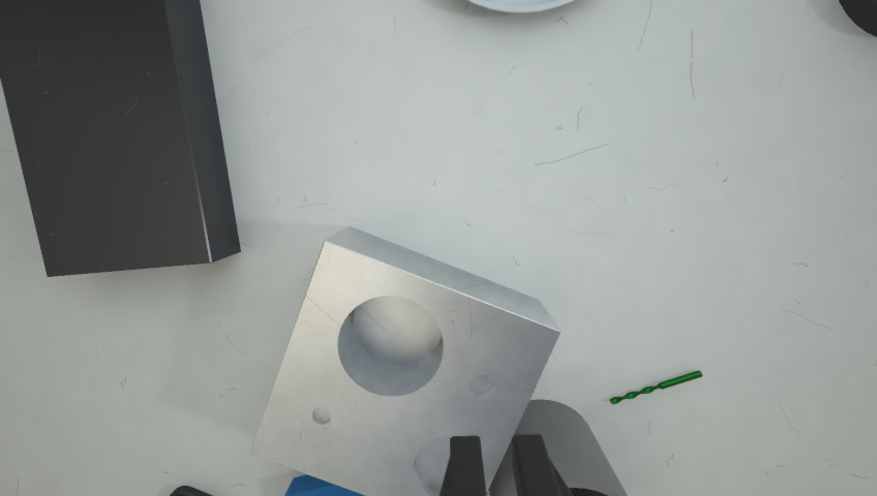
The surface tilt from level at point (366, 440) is 0°.
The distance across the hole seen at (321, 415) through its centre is 1.0 cm.
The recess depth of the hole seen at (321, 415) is 0.3 cm.
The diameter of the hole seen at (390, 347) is 5.3 cm.
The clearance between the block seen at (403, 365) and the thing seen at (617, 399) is 6.8 cm.
